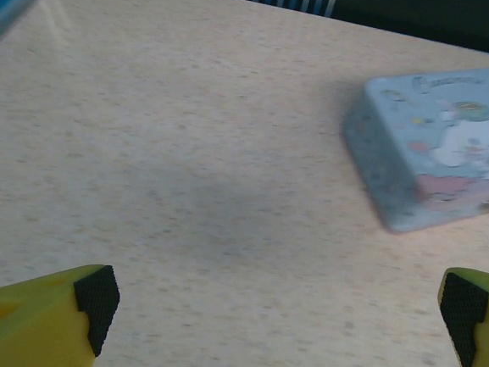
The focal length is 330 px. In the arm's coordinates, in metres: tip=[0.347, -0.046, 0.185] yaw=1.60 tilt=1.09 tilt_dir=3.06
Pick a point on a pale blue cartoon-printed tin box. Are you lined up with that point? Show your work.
Pale blue cartoon-printed tin box: at (445, 146)
Spot straight below the gripper: (229, 347)
Offset right in the picture ~ 0.157 m
Offset up in the picture ~ 0.140 m
Picture right, in the arm's axes = (cos(yaw), sin(yaw)) = (cos(1.60), sin(1.60)) = (-0.029, 1.000)
Picture up, in the arm's axes = (-sin(yaw), cos(yaw)) = (-1.000, -0.029)
Move = offset right * picture right + offset up * picture up = 0.157 * (-0.029, 1.000) + 0.140 * (-1.000, -0.029) = (-0.145, 0.153) m
New position = tip + move = (0.347, -0.046) + (-0.145, 0.153) = (0.202, 0.107) m
Length of the move = sqrt((-0.145)**2 + 0.153**2) = 0.211 m
Lined up (within 0.02 m)? 0.211 >= 0.02, so no
